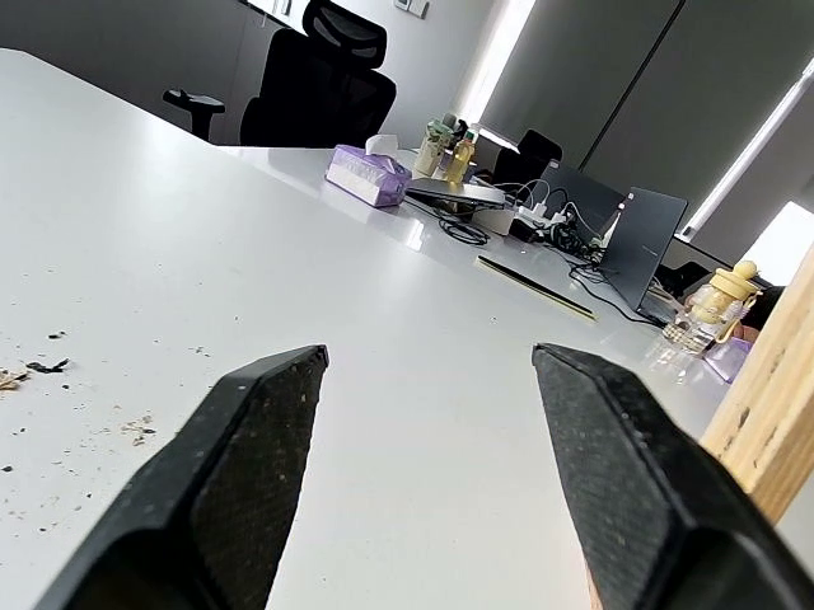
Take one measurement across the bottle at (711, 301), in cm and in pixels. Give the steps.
Actual size ≈ 8.4 cm
Edges: (698, 291), (736, 322)
Size in pixels = sqrt((736 - 698)^2 + (322 - 291)^2) = 49 px
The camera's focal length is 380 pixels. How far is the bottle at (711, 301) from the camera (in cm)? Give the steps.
Distance from the camera = focal length * actual size / size in pixels = 380 * 8.4 / 49 = 65.1 cm
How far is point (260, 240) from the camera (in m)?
0.337
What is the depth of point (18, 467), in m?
0.125
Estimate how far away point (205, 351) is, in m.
0.204
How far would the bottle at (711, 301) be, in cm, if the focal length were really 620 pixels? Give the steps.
Distance from the camera = focal length * actual size / size in pixels = 620 * 8.4 / 49 = 106.3 cm
